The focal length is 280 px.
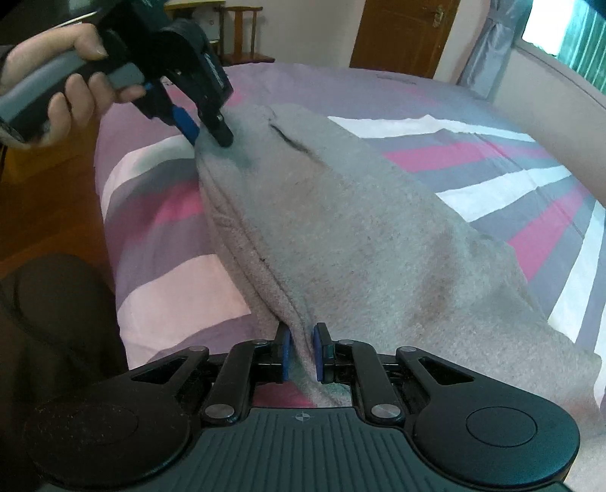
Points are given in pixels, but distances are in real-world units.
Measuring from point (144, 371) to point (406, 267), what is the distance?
0.520ft

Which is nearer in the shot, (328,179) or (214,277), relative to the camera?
(214,277)

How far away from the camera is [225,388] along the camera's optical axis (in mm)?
66

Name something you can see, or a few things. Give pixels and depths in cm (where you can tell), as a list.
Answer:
- door (401, 34): 131.7 cm
- chair (246, 34): 145.3 cm
- dark-clad leg (49, 322)
- bed cover (170, 291)

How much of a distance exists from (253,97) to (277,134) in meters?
0.165

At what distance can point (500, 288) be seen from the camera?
0.176 m

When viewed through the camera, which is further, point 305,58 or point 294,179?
point 305,58

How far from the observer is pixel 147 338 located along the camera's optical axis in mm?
142

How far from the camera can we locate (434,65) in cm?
127.1

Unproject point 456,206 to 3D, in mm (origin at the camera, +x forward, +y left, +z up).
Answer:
(266, -173, 62)

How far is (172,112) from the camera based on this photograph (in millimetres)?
191

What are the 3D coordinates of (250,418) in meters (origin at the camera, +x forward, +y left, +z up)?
(0.055, 0.010, -0.035)

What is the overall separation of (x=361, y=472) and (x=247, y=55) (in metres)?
2.076

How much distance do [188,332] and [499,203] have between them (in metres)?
0.383

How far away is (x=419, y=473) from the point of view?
0.036 m

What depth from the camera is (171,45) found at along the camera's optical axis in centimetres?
13.0

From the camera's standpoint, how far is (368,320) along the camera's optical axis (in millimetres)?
152
